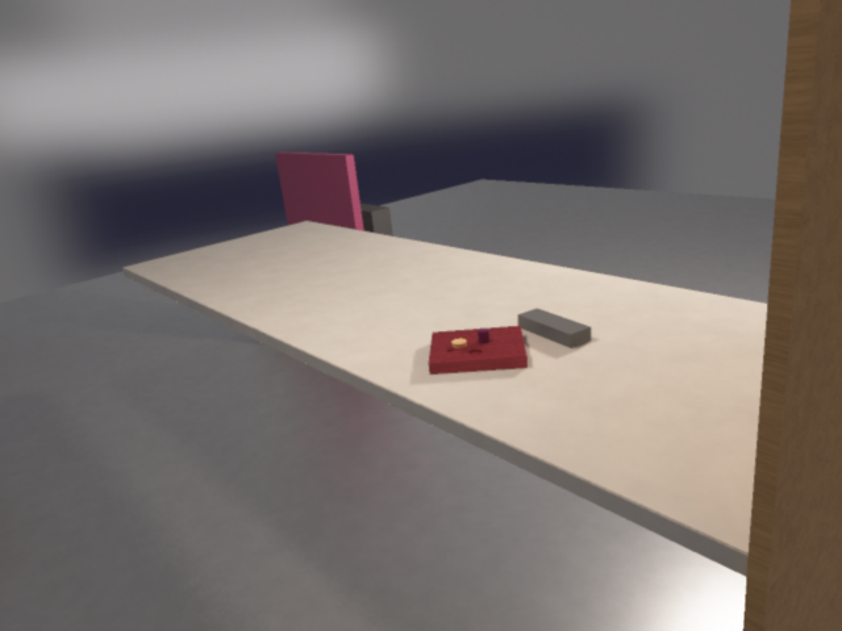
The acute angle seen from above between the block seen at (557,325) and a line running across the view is 58°.
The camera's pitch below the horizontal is 20°.
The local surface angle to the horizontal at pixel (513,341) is 0°.
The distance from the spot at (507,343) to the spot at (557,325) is 109 mm.
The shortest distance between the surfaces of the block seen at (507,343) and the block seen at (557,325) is 24 mm.
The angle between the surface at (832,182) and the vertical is 0°.
